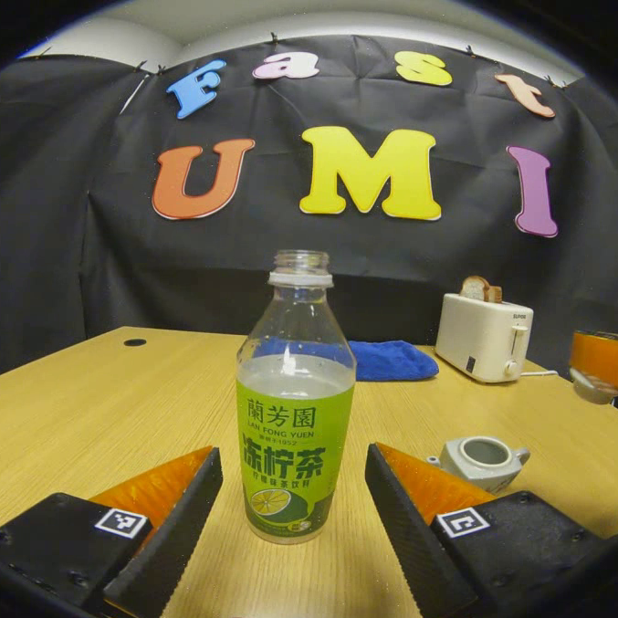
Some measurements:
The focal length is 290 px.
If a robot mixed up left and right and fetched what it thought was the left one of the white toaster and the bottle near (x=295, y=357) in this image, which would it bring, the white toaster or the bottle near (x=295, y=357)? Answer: the white toaster
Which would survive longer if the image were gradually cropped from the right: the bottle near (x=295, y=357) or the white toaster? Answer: the bottle
